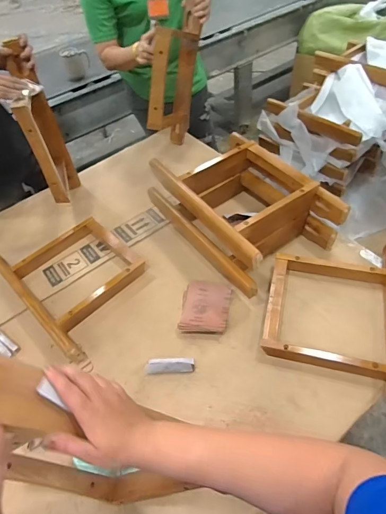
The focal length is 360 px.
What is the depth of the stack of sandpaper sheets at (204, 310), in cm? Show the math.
Edge pixels: (181, 307), (229, 307)
Physical span ≈ 12.9 cm
Apparent span = 229 − 181 = 48 px
Depth = focal length × physical span / apparent span = 360 × 12.9 / 48 = 96.8 cm
